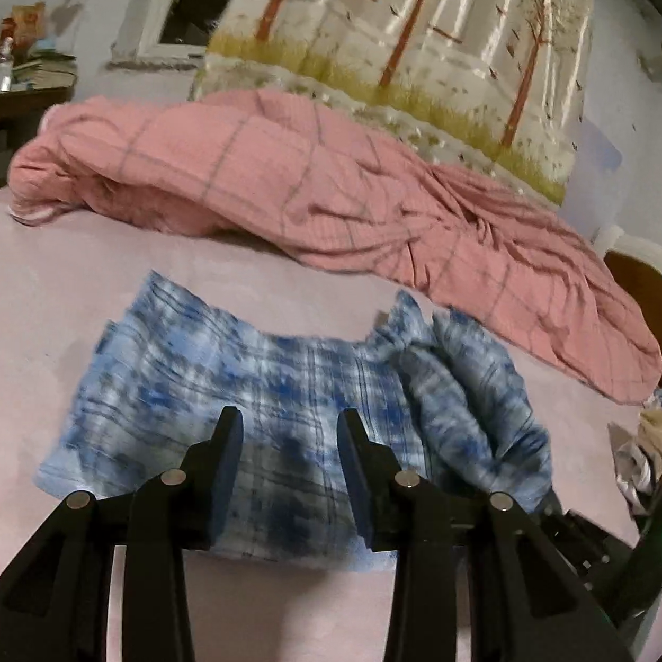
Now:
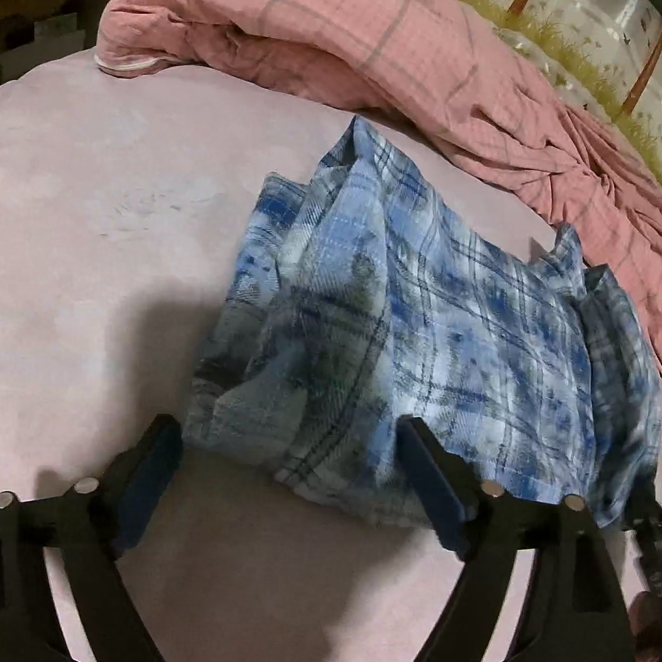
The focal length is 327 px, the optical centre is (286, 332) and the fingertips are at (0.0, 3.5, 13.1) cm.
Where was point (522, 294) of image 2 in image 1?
[313, 374]
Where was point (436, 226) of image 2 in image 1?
[215, 340]
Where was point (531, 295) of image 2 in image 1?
[325, 372]
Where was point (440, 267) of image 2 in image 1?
[219, 371]
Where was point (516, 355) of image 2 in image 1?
[287, 427]
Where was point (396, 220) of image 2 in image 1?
[176, 343]
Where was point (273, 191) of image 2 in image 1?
[105, 336]
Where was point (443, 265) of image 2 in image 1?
[222, 368]
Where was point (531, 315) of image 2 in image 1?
[323, 390]
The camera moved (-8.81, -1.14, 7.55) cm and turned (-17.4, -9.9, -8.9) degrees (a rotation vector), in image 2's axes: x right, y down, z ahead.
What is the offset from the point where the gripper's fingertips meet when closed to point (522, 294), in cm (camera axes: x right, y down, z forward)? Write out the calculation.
Match in image 1: (313, 374)
Lens distortion: too large to triangulate
Estimated depth ≈ 17.2 cm
Right of the camera ≈ 15.5 cm
Down from the camera ≈ -2.5 cm
From the fingertips = (right, down, depth) - fingertips = (15.5, -2.5, 17.2) - (0.0, 3.5, 13.1) = (15.5, -6.0, 4.1) cm
Is that point where the fingertips would close? no
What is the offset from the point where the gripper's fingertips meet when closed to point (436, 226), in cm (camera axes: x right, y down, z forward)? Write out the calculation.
Match in image 1: (215, 340)
Lens distortion: too large to triangulate
Estimated depth ≈ 16.2 cm
Right of the camera ≈ 8.4 cm
Down from the camera ≈ -5.9 cm
From the fingertips = (right, down, depth) - fingertips = (8.4, -5.9, 16.2) - (0.0, 3.5, 13.1) = (8.4, -9.4, 3.1) cm
Is that point where the fingertips would close? no
